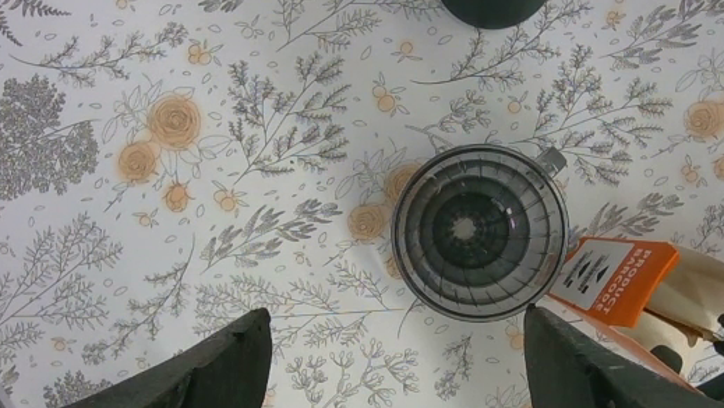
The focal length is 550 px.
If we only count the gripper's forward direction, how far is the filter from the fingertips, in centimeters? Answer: 19.1
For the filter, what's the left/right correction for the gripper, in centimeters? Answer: 5.9 to the right
